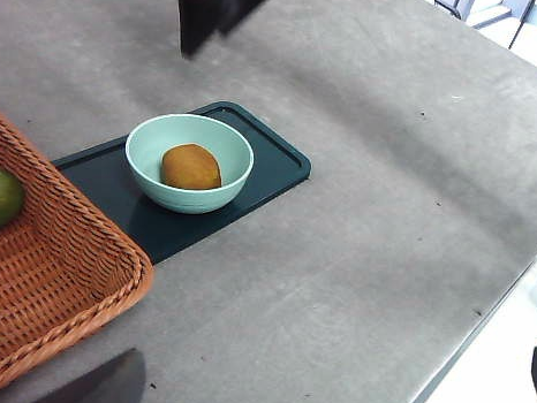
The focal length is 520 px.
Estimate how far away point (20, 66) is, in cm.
63.3
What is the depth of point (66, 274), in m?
0.445
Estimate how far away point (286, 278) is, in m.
0.513
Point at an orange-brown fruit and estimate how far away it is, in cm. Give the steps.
Location: (191, 168)
Edge pixels: (161, 166), (218, 166)
Span in pixels = 218 - 161 = 57 px
Physical span ≈ 5.5 cm
Depth = focal length · physical span / span in pixels = 520 · 5.5 / 57 = 50.2 cm
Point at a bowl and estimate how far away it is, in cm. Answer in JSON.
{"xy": [211, 202], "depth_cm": 50.4}
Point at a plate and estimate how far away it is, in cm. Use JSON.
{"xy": [273, 166], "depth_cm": 62.1}
